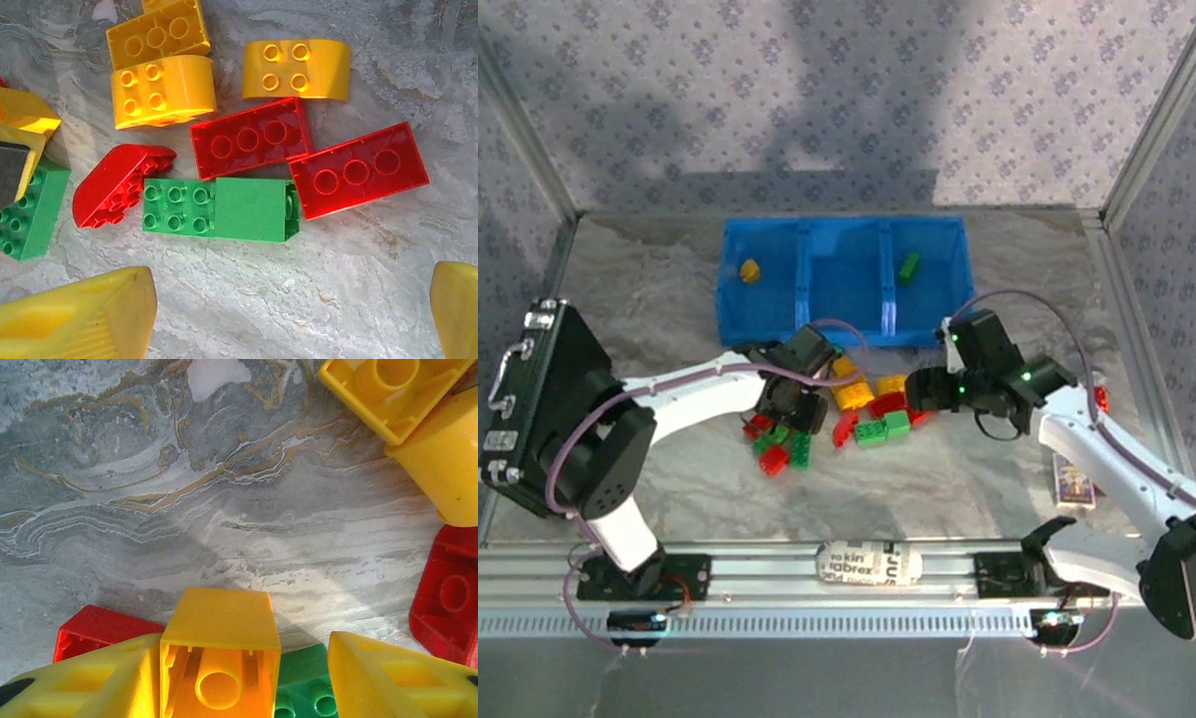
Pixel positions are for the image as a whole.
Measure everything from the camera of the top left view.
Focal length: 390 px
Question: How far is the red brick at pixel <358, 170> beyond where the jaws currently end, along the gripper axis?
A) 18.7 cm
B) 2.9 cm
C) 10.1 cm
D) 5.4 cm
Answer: C)

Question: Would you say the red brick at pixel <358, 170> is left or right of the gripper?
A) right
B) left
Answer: A)

